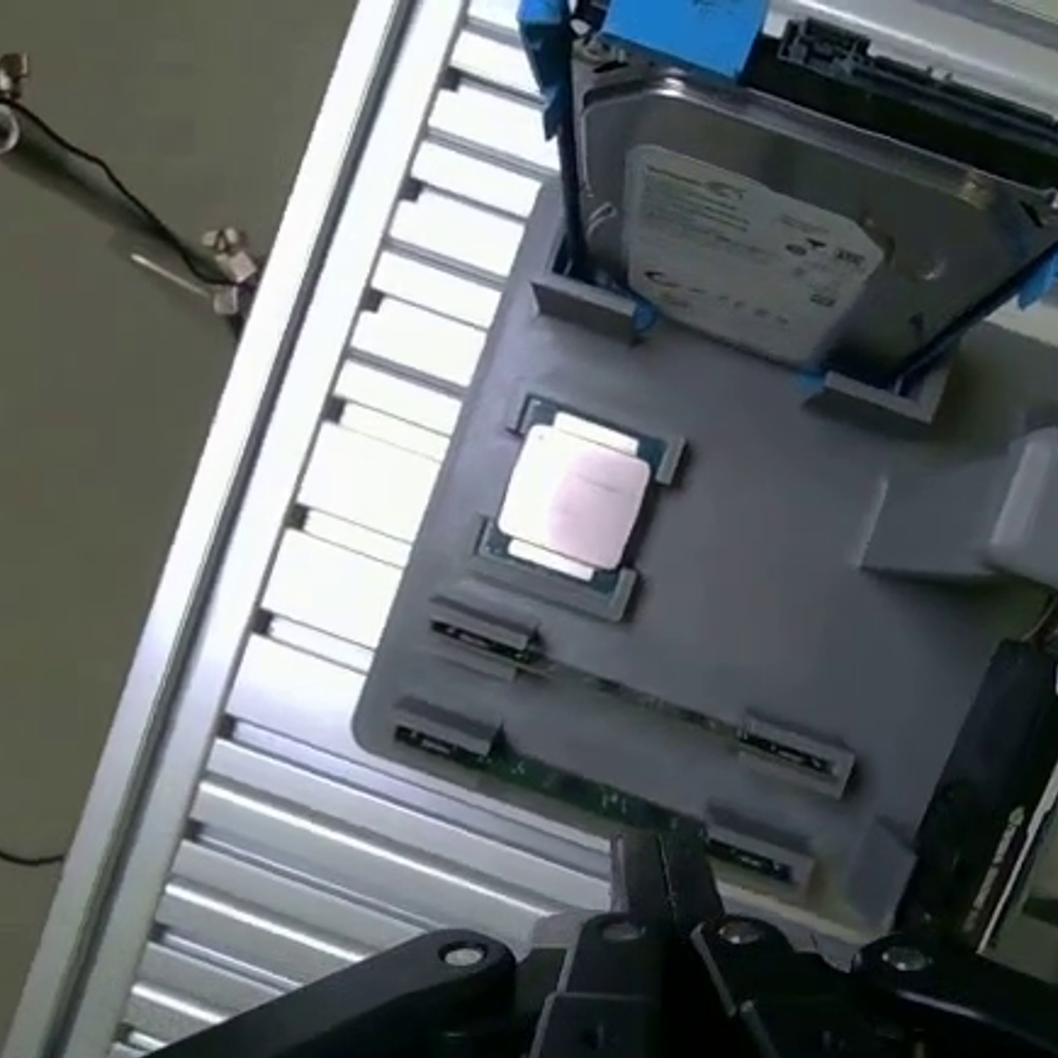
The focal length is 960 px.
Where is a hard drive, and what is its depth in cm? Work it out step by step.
Location: (835, 207)
Edge pixels: (574, 110), (1027, 274)
Apparent span = √((1027 − 574)² + (274 − 110)²) = 482 px
Real span ≈ 10.0 cm
Distance = focal length × real span ÷ apparent span = 960 × 10.0 ÷ 482 = 19.9 cm
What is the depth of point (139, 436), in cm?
123.9
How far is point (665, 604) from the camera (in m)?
0.325
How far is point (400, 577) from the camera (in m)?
0.336
